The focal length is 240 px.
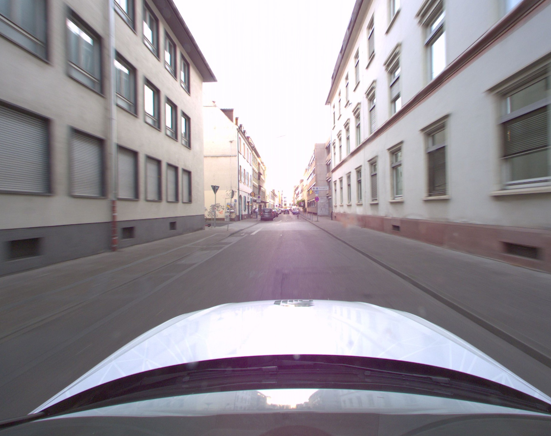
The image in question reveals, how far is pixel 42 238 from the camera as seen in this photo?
6.58m

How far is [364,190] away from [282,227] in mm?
7102

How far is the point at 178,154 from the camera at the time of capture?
554 inches

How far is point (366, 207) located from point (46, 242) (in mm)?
15252

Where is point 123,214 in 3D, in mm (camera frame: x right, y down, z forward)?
(-5770, -153, 9555)

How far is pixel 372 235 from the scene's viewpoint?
11.6m

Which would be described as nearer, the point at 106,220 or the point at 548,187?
the point at 548,187

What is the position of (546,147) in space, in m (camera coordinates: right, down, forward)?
(5.56, -1.43, 4.53)

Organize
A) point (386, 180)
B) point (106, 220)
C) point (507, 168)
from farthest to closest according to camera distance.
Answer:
1. point (386, 180)
2. point (106, 220)
3. point (507, 168)

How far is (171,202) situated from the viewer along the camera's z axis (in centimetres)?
1325

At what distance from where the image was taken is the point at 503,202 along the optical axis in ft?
18.0

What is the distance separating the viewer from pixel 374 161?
1417 centimetres

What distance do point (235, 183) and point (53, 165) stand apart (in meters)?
23.4

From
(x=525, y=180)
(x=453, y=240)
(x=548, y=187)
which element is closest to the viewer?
(x=548, y=187)

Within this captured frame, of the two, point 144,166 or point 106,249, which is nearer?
point 106,249

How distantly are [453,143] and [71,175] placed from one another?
11.5 meters

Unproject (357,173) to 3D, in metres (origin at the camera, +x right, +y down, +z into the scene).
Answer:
(6.27, -3.33, 17.82)

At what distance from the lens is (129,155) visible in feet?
33.3

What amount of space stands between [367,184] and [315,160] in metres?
31.4

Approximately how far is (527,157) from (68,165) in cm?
1242

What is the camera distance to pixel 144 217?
10889mm

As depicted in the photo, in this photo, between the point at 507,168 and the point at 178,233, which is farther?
the point at 178,233

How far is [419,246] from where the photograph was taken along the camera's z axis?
7.93 meters
